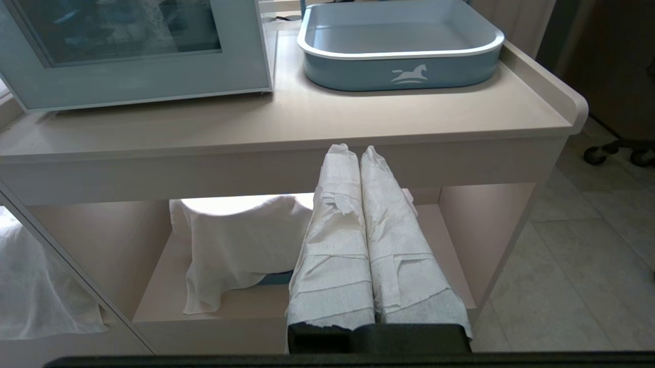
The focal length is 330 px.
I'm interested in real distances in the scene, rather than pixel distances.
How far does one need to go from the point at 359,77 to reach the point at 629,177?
1.83 metres

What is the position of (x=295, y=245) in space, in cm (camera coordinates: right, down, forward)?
(-7.1, 13.7, 73.6)

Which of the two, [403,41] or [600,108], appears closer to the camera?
[403,41]

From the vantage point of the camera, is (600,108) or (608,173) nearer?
(608,173)

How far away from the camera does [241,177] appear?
0.48 metres

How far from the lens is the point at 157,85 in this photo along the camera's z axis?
0.50 meters

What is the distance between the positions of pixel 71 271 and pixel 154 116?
391 millimetres

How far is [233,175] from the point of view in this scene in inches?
18.90

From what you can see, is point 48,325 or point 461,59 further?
point 48,325

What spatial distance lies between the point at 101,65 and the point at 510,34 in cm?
108.7

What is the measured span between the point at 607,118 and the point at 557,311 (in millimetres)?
1364

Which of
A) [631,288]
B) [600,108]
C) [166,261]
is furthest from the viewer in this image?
[600,108]

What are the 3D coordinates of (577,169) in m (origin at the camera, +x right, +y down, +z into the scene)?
(1.275, -0.072, 1.678)

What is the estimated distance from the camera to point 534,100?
1.600 feet

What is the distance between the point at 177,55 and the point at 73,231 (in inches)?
16.19

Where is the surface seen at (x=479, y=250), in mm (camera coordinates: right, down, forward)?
(340, 149, 740)

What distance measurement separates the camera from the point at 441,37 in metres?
0.70

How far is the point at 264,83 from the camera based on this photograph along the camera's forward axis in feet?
1.69

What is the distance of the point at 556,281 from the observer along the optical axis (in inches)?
50.03

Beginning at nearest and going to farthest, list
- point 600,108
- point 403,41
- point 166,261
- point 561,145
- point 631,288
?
point 561,145, point 403,41, point 166,261, point 631,288, point 600,108

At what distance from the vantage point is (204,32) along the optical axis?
0.46 metres

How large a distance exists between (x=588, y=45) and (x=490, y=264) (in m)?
2.00

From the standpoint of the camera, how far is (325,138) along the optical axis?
43.8 cm
